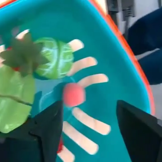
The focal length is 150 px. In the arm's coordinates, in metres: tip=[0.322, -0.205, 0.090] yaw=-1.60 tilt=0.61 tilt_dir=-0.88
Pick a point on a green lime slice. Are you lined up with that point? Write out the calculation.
Green lime slice: pixel (54, 57)
Where the gripper would land, going straight down: (52, 99)
Offset right in the image ~ -0.012 m
Offset up in the image ~ 0.047 m
Image right, in the arm's axes = (cos(yaw), sin(yaw)) = (cos(-1.60), sin(-1.60)) = (-0.029, -1.000)
Image up, in the arm's axes = (-sin(yaw), cos(yaw)) = (1.000, -0.029)
Move = offset right * image right + offset up * image up = -0.012 * (-0.029, -1.000) + 0.047 * (1.000, -0.029) = (0.047, 0.011) m
Goal = tip + move = (0.322, -0.205) + (0.047, 0.011) = (0.369, -0.194) m
Length of the move = sqrt(0.047**2 + 0.011**2) = 0.048 m
Lined up (within 0.02 m)? 0.048 >= 0.02, so no
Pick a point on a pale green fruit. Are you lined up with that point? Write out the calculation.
Pale green fruit: pixel (5, 100)
Where the gripper would land, going straight down: (52, 99)
Offset right in the image ~ -0.058 m
Offset up in the image ~ 0.003 m
Image right, in the arm's axes = (cos(yaw), sin(yaw)) = (cos(-1.60), sin(-1.60)) = (-0.029, -1.000)
Image up, in the arm's axes = (-sin(yaw), cos(yaw)) = (1.000, -0.029)
Move = offset right * image right + offset up * image up = -0.058 * (-0.029, -1.000) + 0.003 * (1.000, -0.029) = (0.005, 0.058) m
Goal = tip + move = (0.322, -0.205) + (0.005, 0.058) = (0.327, -0.147) m
Length of the move = sqrt(0.005**2 + 0.058**2) = 0.058 m
Lined up (within 0.02 m)? 0.058 >= 0.02, so no
